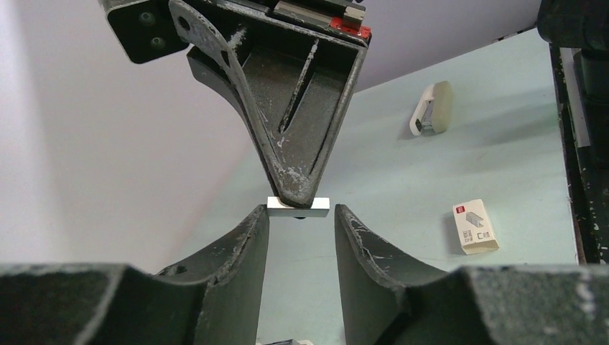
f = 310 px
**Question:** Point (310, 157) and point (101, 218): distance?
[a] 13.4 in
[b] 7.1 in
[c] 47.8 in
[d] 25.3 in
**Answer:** [d] 25.3 in

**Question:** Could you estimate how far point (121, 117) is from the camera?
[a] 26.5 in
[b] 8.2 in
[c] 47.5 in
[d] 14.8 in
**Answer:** [a] 26.5 in

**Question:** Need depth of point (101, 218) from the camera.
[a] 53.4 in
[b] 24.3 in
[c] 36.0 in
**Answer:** [b] 24.3 in

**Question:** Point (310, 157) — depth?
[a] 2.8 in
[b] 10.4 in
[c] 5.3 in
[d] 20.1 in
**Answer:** [c] 5.3 in

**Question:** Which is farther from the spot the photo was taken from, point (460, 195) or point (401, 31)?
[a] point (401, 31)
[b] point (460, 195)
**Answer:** [a] point (401, 31)

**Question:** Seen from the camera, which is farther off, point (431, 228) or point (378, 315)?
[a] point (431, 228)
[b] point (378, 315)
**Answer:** [a] point (431, 228)

